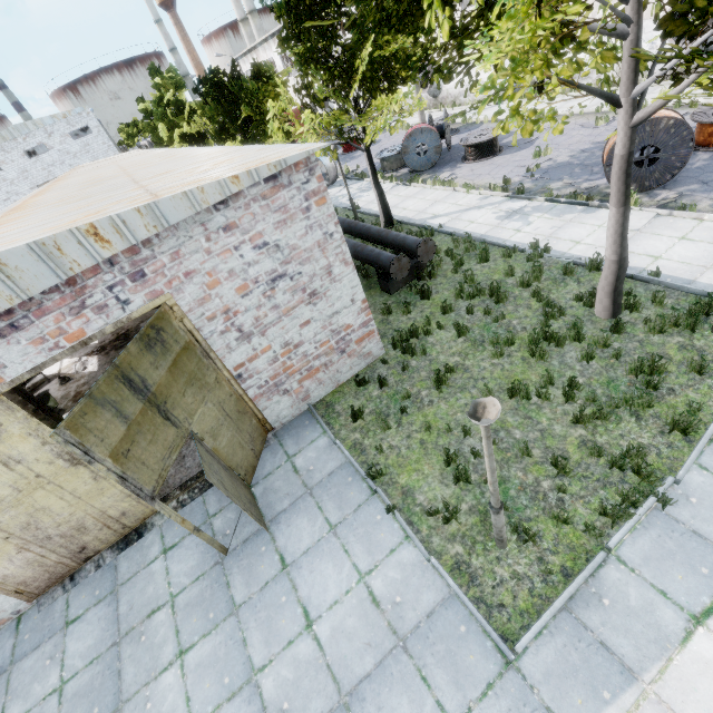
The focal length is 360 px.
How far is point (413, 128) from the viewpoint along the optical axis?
717 inches

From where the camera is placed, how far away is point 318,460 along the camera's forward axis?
25.0ft

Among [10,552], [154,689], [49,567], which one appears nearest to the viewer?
[154,689]

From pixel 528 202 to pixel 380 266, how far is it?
6.66 meters

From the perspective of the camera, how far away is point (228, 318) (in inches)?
269

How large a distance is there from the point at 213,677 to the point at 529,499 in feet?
18.3

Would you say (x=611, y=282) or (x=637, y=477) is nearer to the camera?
(x=637, y=477)

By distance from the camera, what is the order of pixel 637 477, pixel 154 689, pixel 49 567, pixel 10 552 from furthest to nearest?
pixel 49 567
pixel 10 552
pixel 154 689
pixel 637 477

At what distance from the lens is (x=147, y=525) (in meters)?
7.73

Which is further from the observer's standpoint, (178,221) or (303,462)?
(303,462)

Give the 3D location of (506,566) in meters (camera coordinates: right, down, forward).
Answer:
(2.19, 3.07, 5.21)

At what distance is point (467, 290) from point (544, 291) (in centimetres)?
200

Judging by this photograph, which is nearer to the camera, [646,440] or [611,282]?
[646,440]

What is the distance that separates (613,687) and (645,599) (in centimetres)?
110

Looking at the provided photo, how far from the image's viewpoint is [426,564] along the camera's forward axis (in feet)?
18.2

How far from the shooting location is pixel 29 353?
5434 mm

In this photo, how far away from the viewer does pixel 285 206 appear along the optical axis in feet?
21.4

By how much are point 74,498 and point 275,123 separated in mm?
11728

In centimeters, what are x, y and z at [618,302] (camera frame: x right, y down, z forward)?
(572, -118, 778)

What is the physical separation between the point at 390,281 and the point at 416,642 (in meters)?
8.85

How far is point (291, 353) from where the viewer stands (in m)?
7.94

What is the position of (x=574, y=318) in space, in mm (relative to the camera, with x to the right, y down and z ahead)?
(5064, -894, 8289)

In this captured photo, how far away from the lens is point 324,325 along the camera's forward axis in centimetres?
809
